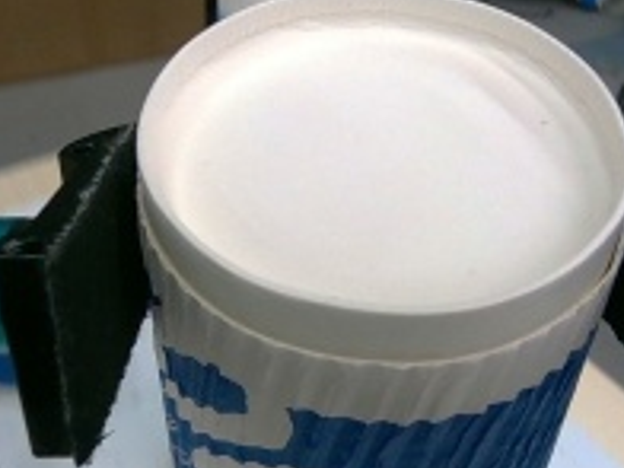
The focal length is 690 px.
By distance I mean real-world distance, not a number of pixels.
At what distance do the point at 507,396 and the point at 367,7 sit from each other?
6.2 cm

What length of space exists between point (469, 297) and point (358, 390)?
15 mm

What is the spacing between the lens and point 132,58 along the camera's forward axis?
2092 millimetres

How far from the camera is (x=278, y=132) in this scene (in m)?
0.090

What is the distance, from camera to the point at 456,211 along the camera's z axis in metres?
0.082

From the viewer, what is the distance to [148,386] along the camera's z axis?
0.501m

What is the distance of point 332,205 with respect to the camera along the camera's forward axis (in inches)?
3.23

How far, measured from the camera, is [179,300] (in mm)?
81

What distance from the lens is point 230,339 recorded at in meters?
0.077

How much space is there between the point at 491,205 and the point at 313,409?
0.032 m

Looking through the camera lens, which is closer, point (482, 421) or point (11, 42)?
point (482, 421)

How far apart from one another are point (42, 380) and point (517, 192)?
0.060 meters

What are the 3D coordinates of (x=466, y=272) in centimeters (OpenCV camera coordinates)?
(1.7, 0.4, 7.6)

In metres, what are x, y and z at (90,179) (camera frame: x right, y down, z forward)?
(-0.028, -0.007, 0.087)

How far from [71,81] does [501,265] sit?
6.877ft

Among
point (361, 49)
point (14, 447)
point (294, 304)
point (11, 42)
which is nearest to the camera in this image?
point (294, 304)

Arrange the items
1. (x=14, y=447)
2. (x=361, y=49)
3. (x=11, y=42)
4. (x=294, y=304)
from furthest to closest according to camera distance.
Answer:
(x=11, y=42), (x=14, y=447), (x=361, y=49), (x=294, y=304)

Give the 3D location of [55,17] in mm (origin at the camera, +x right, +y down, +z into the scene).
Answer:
(-712, -603, 1899)

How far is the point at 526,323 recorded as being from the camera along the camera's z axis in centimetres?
7.4

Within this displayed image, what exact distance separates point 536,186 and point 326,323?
34mm

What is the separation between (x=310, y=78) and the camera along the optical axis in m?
0.098

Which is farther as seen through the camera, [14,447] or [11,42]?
[11,42]
